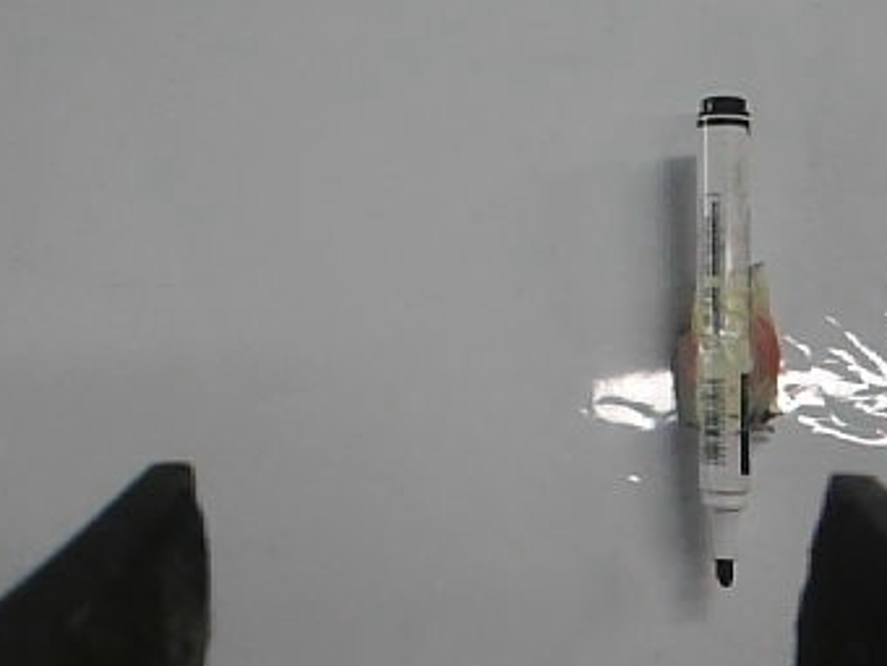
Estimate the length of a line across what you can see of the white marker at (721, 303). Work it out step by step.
Actual span ≈ 13.6 cm
Endpoints: (721, 97), (721, 583)
Span in the image = 583 - 97 = 486 px
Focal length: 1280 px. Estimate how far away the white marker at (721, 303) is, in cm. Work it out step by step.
Depth = focal length · actual span / span in the image = 1280 · 13.6 / 486 = 35.8 cm
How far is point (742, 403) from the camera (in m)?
0.359
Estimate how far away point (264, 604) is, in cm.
37.0
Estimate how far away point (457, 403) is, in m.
0.379
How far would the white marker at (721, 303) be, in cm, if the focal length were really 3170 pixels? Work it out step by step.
Depth = focal length · actual span / span in the image = 3170 · 13.6 / 486 = 88.7 cm
